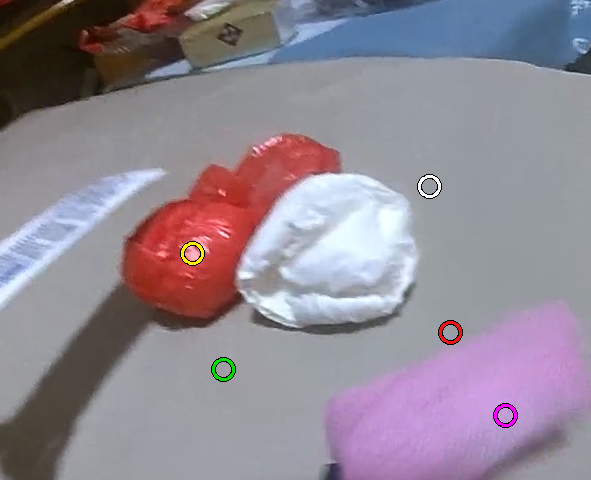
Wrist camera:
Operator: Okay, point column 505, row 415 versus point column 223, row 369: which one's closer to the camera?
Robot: point column 505, row 415
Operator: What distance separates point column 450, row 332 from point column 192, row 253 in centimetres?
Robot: 10.0
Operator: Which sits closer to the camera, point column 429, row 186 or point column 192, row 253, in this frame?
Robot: point column 192, row 253
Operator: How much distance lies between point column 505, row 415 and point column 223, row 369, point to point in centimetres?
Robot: 11.1
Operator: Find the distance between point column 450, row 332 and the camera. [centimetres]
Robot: 15.4
